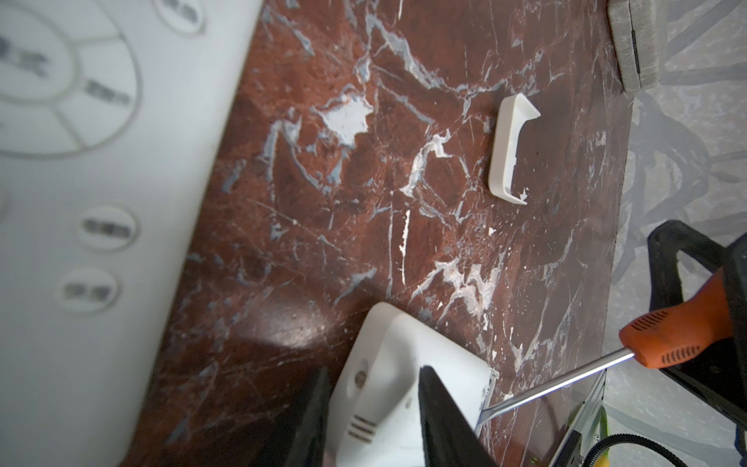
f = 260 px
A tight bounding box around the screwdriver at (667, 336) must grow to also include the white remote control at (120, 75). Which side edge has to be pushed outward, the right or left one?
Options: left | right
left
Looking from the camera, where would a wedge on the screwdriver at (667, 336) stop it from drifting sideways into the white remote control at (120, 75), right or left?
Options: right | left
left
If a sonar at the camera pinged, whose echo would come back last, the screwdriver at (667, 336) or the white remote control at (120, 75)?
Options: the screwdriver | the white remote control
the screwdriver
